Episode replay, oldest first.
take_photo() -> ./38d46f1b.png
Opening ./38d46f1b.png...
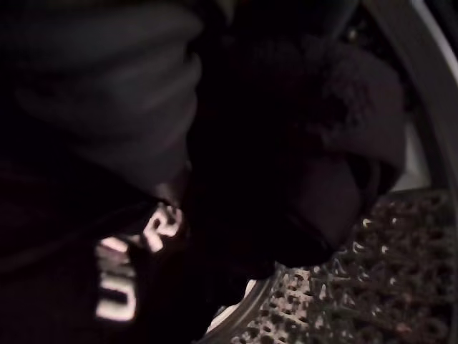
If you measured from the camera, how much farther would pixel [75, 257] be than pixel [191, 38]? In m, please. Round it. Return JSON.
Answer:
{"result_m": 0.04}
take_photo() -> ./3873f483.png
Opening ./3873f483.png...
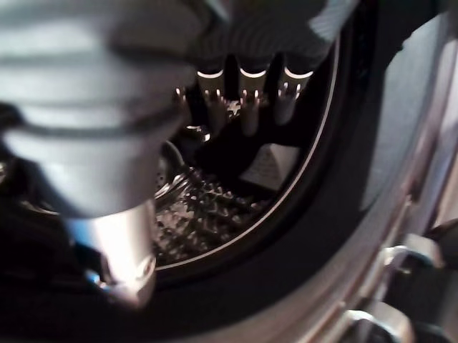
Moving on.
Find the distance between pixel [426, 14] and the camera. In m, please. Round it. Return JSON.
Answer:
{"result_m": 0.11}
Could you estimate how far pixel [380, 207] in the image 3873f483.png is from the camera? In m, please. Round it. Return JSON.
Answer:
{"result_m": 0.11}
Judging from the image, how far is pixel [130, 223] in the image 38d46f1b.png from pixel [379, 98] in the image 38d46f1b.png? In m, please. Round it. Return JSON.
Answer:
{"result_m": 0.11}
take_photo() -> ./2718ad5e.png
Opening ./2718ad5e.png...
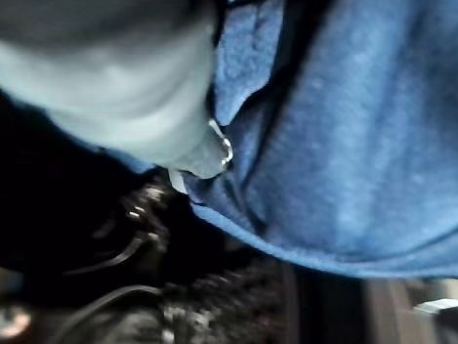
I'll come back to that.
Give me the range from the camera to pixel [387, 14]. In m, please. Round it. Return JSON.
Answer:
{"result_m": 0.07}
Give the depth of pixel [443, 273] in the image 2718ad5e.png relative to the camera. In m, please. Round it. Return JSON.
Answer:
{"result_m": 0.08}
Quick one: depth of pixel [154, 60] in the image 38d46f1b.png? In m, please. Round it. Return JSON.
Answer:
{"result_m": 0.06}
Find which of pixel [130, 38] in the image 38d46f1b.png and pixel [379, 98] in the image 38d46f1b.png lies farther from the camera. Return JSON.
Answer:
{"result": "pixel [379, 98] in the image 38d46f1b.png"}
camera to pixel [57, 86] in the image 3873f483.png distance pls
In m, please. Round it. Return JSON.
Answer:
{"result_m": 0.04}
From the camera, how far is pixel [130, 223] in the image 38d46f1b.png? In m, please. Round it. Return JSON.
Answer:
{"result_m": 0.10}
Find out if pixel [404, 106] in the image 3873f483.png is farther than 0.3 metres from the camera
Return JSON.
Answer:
{"result": false}
